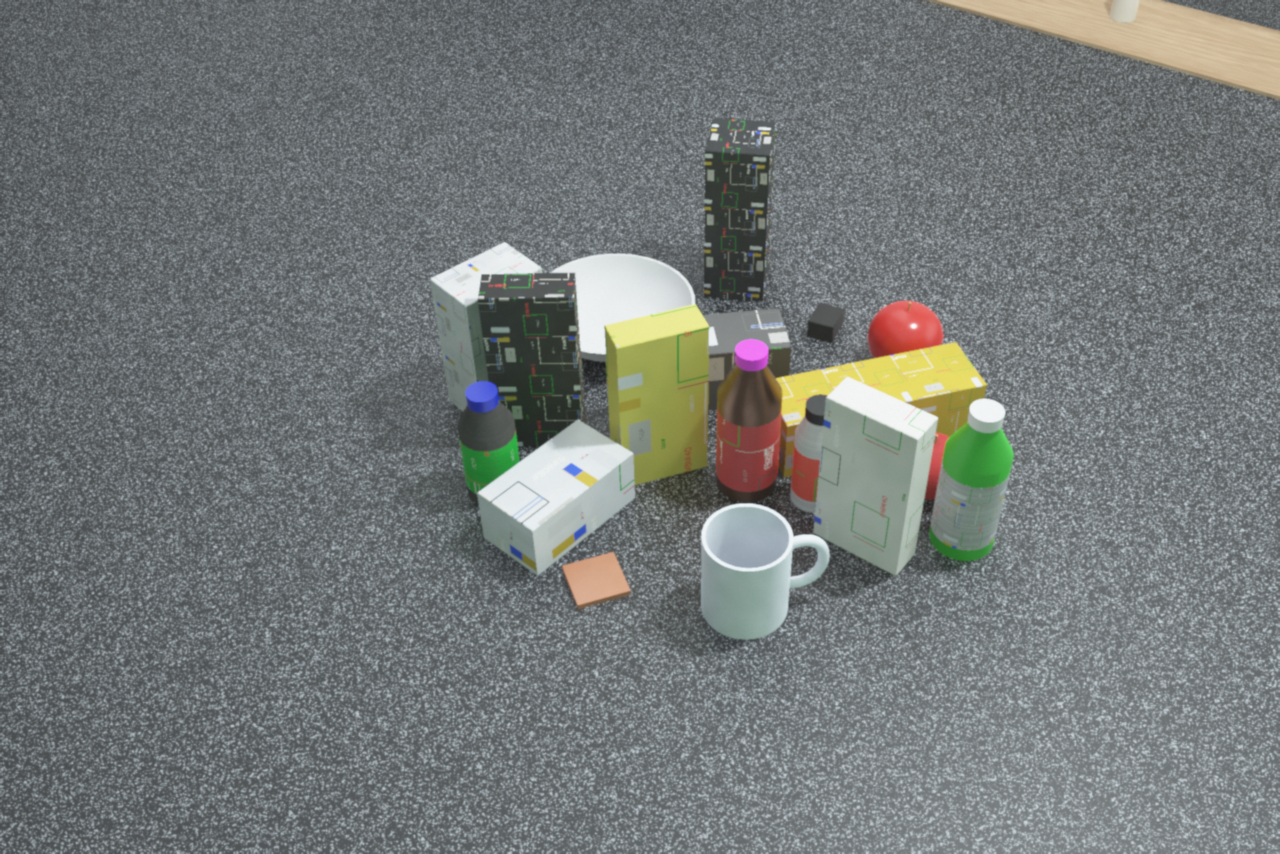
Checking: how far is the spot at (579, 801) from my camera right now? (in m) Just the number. 1.06
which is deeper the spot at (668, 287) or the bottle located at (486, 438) spot at (668, 287)
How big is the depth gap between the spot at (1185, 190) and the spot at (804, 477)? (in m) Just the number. 0.43
